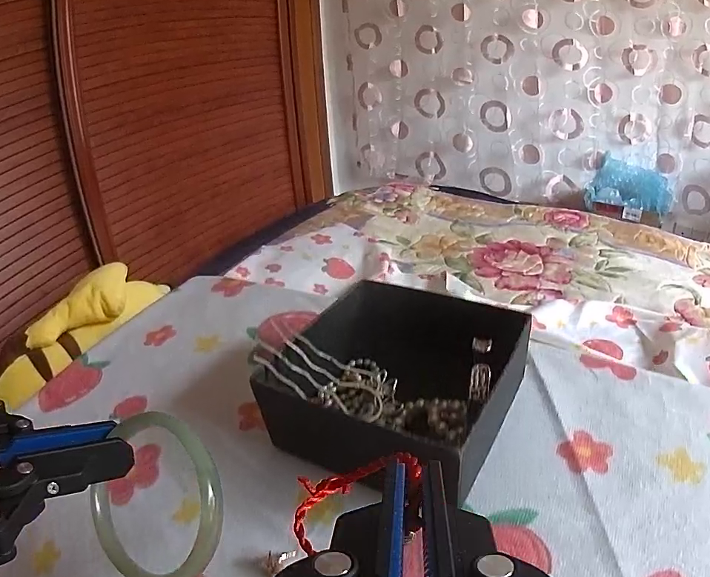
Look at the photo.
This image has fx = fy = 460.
Not the pixel distance, the real one: how far is point (193, 351) from point (396, 134)? Use feet. Tell me briefly.
Answer:
Roughly 6.6 feet in a straight line.
Of point (193, 351) and point (77, 342), which lies nearer to the camera? Tell me briefly.
Answer:
Point (193, 351), it seems.
What depth does the camera see point (465, 255) at? Use feet. Tell me briefly.
Answer:
Estimated at 3.7 feet.
Point (347, 76) vs point (273, 68), which is nearer the lens? Tell me briefly.
Answer:
Point (273, 68) sits closer.
Which is closest to the camera between point (396, 134) and point (306, 208)? Tell me briefly.
Answer:
point (306, 208)
Could you work out the distance between point (347, 76) and point (465, 255)? Use feet. Tell me briefly.
Answer:
They're about 4.9 feet apart.
